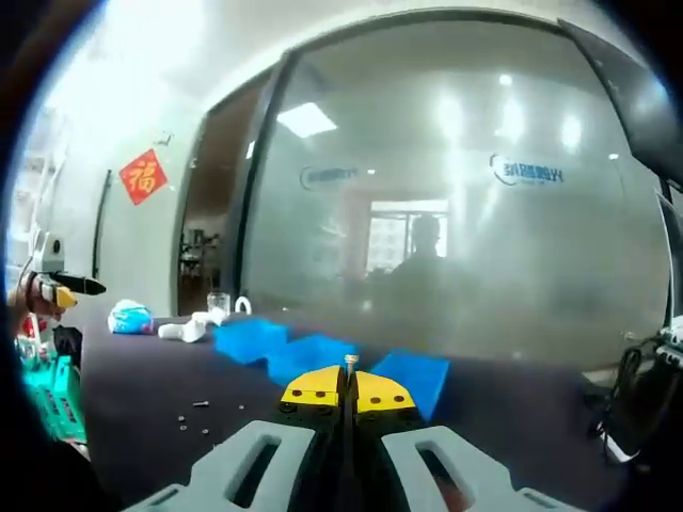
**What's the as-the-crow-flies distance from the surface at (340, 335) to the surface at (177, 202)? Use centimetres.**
161.7 centimeters

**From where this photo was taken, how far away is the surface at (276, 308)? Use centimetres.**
81.8 centimeters

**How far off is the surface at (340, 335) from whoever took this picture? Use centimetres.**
69.0 centimeters

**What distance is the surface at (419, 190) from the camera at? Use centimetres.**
59.8 centimeters

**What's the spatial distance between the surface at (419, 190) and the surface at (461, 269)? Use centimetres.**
24.7 centimeters

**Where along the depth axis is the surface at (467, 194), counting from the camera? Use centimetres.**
53.9 centimeters

